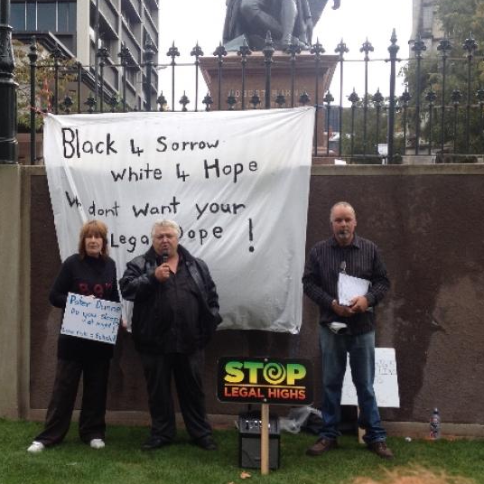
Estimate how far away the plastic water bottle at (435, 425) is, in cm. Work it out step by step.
Endpoints: (435, 407), (435, 439)
Real size: about 26.7 cm
Apparent size = 439 - 407 = 32 px
Focal length: about 790 px
Distance = focal length * real size / apparent size = 790 * 26.7 / 32 = 659.2 cm
